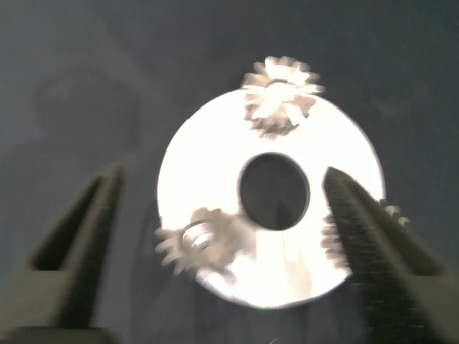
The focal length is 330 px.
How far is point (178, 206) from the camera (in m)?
0.21
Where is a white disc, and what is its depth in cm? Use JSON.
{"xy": [282, 270], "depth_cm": 20.3}
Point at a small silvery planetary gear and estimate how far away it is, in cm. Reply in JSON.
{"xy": [280, 87], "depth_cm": 21.4}
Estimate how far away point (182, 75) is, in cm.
22.6
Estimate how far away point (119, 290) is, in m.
0.21
